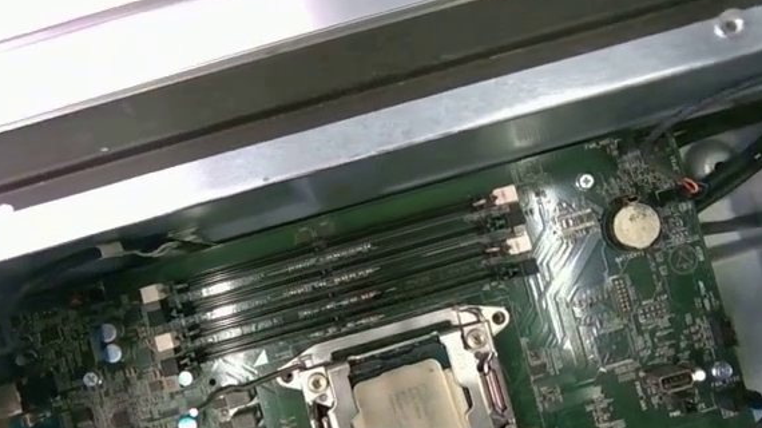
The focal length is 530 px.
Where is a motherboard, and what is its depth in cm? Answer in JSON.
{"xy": [520, 314], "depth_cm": 22.8}
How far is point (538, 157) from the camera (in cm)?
22.9
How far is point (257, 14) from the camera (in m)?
0.26
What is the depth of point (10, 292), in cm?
18.0
